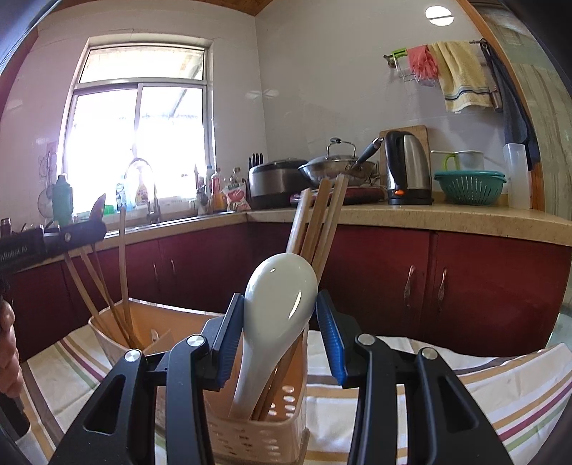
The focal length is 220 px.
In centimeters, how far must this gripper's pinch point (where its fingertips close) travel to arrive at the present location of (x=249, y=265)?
82.9

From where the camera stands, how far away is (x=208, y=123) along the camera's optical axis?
1.394m

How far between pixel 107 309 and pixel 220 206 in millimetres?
1115

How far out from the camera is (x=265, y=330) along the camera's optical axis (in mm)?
105

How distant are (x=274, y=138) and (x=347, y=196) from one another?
1.096 m

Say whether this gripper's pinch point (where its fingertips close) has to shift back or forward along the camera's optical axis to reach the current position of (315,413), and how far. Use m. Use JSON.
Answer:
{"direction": "forward", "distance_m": 0.057}

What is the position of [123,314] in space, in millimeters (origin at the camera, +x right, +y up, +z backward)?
(-156, -70, -170)

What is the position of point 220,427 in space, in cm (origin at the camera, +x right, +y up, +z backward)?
(-3.9, -12.0, -10.3)

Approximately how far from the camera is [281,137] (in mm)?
1479

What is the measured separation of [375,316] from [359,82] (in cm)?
116.1

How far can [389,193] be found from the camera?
59.8 cm

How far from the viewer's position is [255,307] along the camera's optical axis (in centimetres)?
10.9

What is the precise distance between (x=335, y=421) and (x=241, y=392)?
142mm

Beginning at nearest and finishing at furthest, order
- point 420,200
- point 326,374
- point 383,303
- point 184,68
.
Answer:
point 326,374 < point 383,303 < point 420,200 < point 184,68

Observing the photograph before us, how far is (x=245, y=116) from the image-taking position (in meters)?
1.487

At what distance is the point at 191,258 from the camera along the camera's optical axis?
2.554 feet

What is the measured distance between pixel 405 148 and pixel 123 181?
1.377 meters

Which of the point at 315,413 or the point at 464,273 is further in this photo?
the point at 464,273

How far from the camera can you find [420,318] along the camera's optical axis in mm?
412

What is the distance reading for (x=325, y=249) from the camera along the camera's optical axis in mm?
134

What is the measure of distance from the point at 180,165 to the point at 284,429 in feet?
5.110

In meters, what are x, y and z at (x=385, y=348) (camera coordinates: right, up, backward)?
(0.038, -0.037, -0.066)

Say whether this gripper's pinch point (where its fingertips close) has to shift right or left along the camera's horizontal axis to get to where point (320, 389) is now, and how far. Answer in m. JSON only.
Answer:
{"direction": "right", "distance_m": 0.050}

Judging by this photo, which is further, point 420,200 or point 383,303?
point 420,200

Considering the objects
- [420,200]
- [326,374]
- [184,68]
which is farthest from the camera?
[184,68]

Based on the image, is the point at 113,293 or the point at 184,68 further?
the point at 184,68

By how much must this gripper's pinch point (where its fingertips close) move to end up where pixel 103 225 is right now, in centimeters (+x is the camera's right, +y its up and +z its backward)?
(-14.2, 5.2, -0.4)
